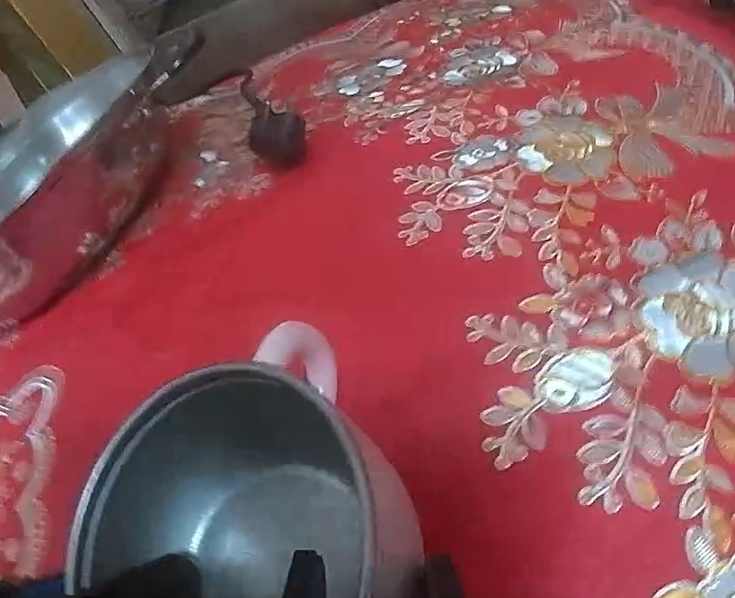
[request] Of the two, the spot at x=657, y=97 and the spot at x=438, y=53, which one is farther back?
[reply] The spot at x=438, y=53
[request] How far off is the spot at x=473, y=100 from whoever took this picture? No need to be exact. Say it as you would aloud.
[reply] Twenty-nine centimetres
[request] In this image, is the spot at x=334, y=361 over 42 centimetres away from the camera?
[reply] Nope
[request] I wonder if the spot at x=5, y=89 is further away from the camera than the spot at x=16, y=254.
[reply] Yep
